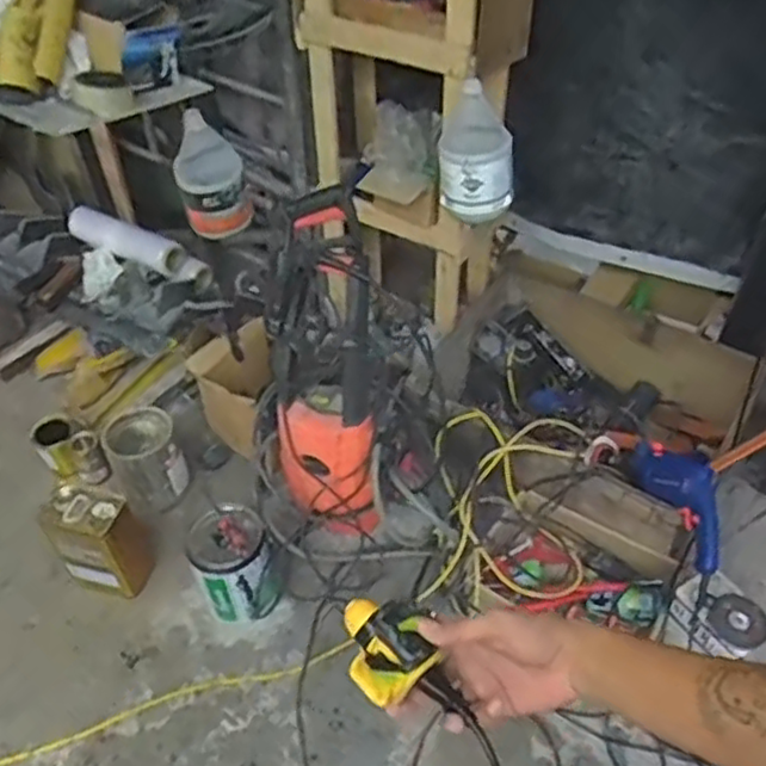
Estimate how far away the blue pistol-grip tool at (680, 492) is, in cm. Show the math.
Edge pixels: (634, 448), (718, 565)
Real size across the view: about 27.0 cm
Size in pixels = sqrt((718 - 634)^2 + (565 - 448)^2) = 144 px
Focal length: about 780 px
Depth = focal length * real size / size in pixels = 780 * 27.0 / 144 = 146.2 cm
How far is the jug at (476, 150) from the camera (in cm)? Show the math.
Edge pixels: (473, 77), (477, 224)
Real size across the view: about 29.6 cm
Size in pixels = sqrt((477 - 473)^2 + (224 - 77)^2) = 147 px
Depth = focal length * real size / size in pixels = 780 * 29.6 / 147 = 157.1 cm
